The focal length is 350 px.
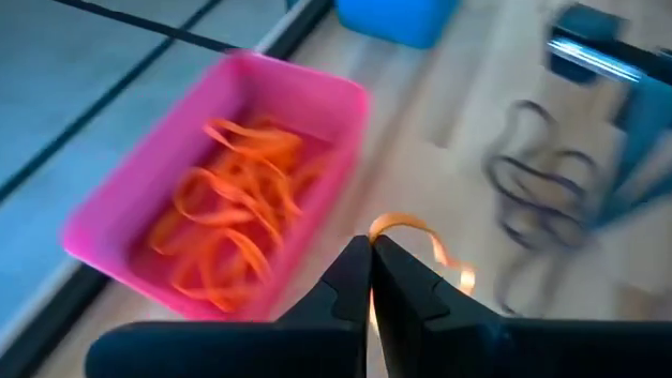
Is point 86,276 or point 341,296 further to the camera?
point 86,276

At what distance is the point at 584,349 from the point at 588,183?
0.29 meters

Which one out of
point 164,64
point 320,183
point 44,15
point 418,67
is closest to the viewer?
point 320,183

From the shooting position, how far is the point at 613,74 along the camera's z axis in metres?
0.20

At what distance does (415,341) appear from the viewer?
63 mm

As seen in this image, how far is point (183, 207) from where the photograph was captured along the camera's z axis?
265 millimetres

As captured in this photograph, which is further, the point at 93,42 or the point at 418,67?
the point at 93,42

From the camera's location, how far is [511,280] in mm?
235

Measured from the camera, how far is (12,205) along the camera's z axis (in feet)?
4.34

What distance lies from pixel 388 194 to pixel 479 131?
4.14 inches

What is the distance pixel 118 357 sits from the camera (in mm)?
36

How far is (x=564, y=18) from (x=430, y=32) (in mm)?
164

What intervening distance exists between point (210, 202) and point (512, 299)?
22.9cm

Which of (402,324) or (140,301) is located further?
(140,301)

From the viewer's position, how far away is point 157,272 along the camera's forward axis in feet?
0.80

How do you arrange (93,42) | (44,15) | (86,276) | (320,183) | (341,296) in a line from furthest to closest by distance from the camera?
(44,15), (93,42), (86,276), (320,183), (341,296)

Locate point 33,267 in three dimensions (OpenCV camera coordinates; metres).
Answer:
(-1.032, 0.267, 1.184)

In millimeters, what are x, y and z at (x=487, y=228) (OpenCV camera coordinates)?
(112, 29, 255)

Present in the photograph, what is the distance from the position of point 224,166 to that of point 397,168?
5.46 inches

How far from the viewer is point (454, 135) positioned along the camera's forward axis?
0.30 meters

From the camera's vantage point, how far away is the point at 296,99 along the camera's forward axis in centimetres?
28.5

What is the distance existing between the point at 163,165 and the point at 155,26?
80.74 inches

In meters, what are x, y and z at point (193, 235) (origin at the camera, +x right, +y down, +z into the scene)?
(-0.106, 0.034, 0.258)
